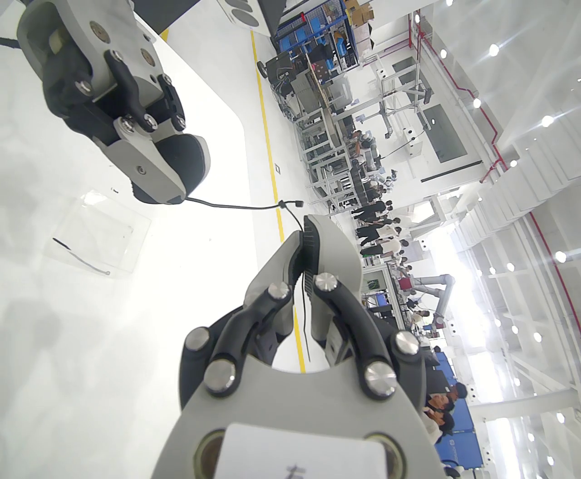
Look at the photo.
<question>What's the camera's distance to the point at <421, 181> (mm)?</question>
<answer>5889 mm</answer>
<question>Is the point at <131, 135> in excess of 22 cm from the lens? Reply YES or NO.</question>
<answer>NO</answer>
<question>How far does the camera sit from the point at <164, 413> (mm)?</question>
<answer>312 mm</answer>
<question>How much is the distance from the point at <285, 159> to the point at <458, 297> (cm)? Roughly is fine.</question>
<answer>613 cm</answer>
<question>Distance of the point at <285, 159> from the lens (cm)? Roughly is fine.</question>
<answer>335 cm</answer>
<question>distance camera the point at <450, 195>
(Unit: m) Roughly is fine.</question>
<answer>6.19 m</answer>
